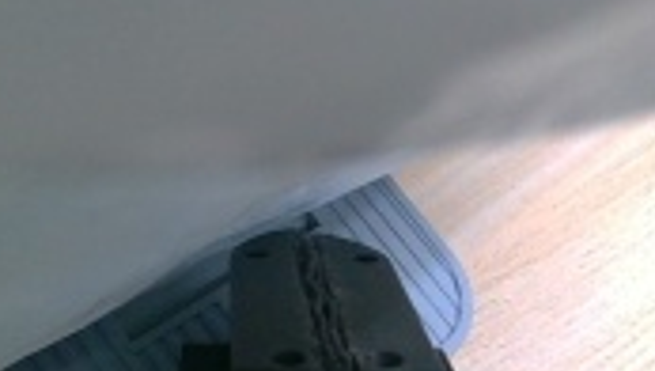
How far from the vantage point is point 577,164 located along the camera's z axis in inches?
7.33

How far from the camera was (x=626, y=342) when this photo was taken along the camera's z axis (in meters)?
0.157

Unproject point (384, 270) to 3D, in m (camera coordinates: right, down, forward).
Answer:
(0.007, 0.010, 0.099)

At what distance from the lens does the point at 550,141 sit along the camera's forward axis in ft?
0.589

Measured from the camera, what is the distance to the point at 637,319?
0.532 feet

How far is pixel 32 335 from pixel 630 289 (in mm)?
116

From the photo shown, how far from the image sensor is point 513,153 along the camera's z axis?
18.0cm

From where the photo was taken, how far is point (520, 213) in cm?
17.1

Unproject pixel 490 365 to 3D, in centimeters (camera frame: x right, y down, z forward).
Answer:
(2.8, 3.1, 14.4)

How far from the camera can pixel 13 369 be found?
0.099m

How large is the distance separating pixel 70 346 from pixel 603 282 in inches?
4.22

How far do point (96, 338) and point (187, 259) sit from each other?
0.018 m

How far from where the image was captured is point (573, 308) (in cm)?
15.9

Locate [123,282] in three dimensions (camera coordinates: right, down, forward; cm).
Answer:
(-2.8, 1.3, 10.8)

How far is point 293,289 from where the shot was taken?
0.093m
